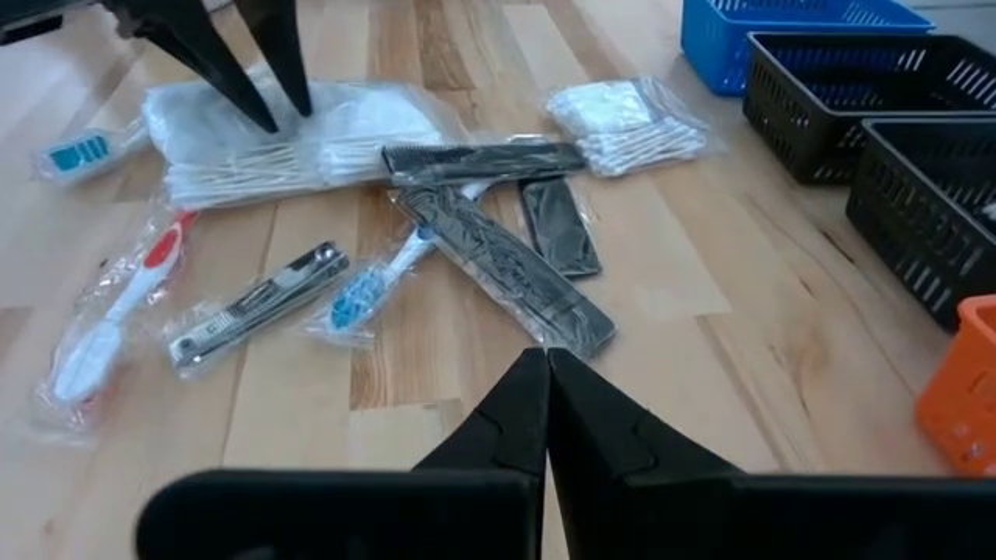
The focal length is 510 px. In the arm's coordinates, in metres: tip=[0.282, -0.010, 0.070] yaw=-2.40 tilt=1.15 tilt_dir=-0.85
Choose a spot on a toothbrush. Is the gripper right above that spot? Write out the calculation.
Toothbrush: pixel (81, 378)
Spot straight below the gripper: (523, 517)
Offset right in the image ~ -0.169 m
Offset up in the image ~ 0.048 m
Image right, in the arm's axes = (cos(yaw), sin(yaw)) = (cos(-2.40), sin(-2.40)) = (-0.737, -0.675)
Image up, in the arm's axes = (-sin(yaw), cos(yaw)) = (0.675, -0.737)
Move = offset right * image right + offset up * image up = -0.169 * (-0.737, -0.675) + 0.048 * (0.675, -0.737) = (0.157, 0.079) m
New position = tip + move = (0.282, -0.010) + (0.157, 0.079) = (0.439, 0.069) m
Distance to move = sqrt(0.157**2 + 0.079**2) = 0.176 m
Lined up (within 0.02 m)? 0.176 >= 0.02, so no
